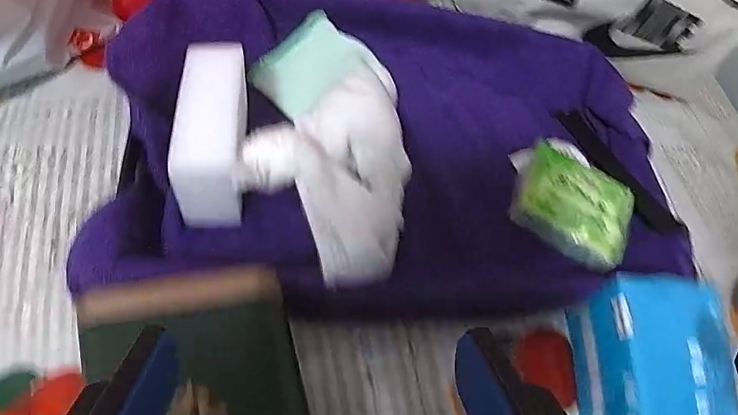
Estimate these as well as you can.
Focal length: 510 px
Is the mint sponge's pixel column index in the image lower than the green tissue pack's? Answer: Yes.
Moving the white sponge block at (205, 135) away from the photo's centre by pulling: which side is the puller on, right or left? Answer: Left.
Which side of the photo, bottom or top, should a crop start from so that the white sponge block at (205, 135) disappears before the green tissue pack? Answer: Top.
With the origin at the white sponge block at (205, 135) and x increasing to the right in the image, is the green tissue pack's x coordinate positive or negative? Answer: Positive.
